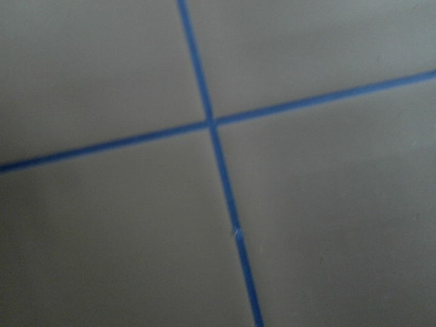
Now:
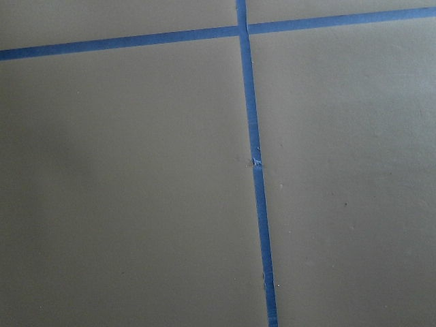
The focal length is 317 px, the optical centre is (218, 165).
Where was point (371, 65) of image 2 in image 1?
[327, 139]
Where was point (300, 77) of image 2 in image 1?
[266, 156]
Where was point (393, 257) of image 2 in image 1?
[369, 303]
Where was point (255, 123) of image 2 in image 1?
[232, 200]
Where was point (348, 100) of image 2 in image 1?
[311, 171]
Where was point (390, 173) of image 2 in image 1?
[357, 229]
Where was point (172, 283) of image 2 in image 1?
out of view
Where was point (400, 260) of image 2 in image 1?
[376, 305]
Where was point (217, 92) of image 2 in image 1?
[198, 177]
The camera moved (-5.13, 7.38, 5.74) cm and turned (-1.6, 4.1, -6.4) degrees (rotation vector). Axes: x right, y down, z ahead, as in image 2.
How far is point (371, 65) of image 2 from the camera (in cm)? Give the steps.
In image 1: (327, 139)
Lens distortion: small
Without the rotation = (327, 139) rotated by (1.6, -4.1, 6.4) degrees = (305, 142)
Shift in y = 142 − 65 = 77 px
Pixels from centre = 142 − 165 = -23 px
Depth = (focal length × move down − pixels from centre × move ahead) / shift = (317 × 7.38 − (-23) × 5.74) / 77 = (2339.46 − (-132.02)) / 77 = 2471.48 / 77 = 32.1 cm
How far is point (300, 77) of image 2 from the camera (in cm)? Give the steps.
In image 1: (266, 156)
Lens distortion: small
Without the rotation = (266, 156) rotated by (1.6, -4.1, 6.4) degrees = (244, 151)
Shift in y = 151 − 77 = 74 px
Pixels from centre = 151 − 165 = -14 px
Depth = (focal length × move down − pixels from centre × move ahead) / shift = (317 × 7.38 − (-14) × 5.74) / 74 = (2339.46 − (-80.36)) / 74 = 2419.82 / 74 = 32.7 cm
